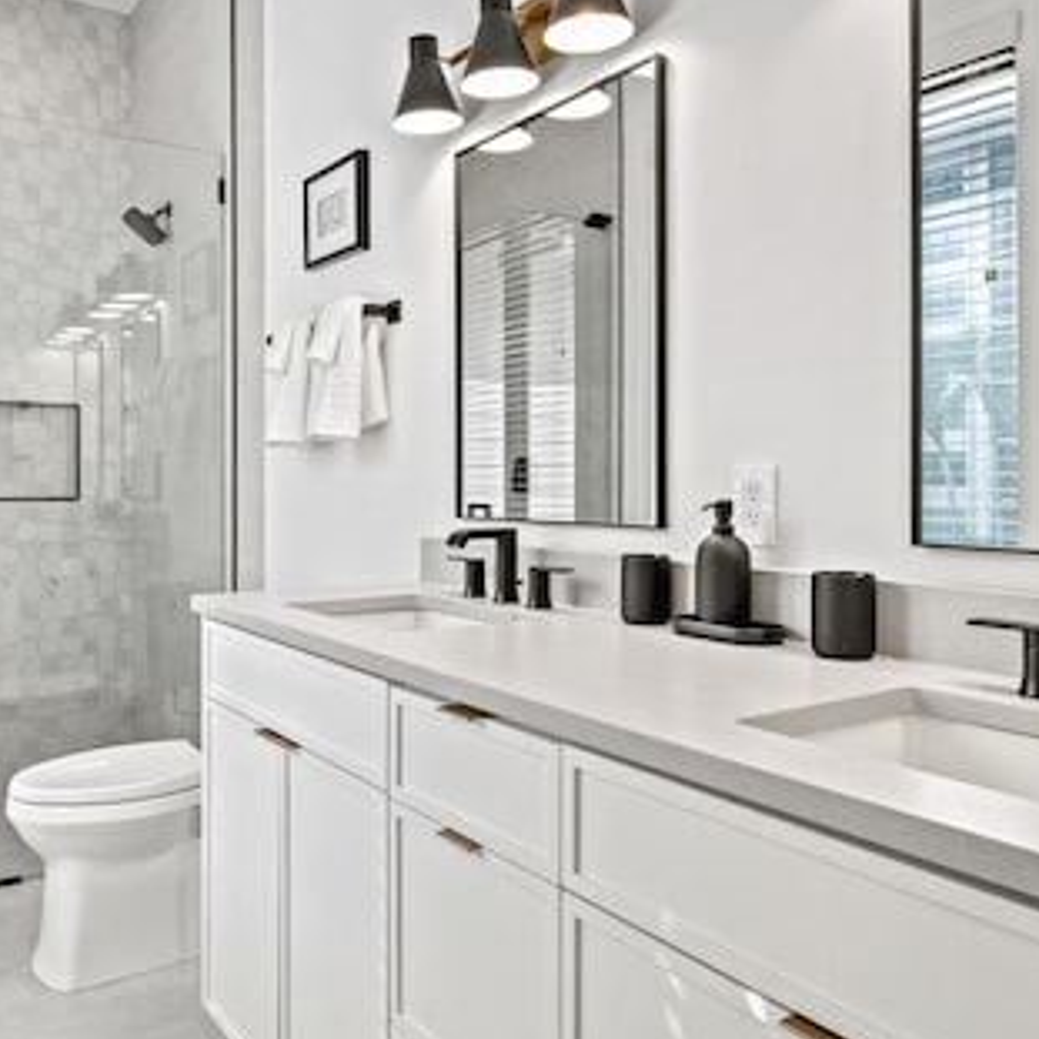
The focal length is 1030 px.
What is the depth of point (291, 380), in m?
2.795
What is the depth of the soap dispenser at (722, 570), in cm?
151.3
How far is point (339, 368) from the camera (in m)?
2.547
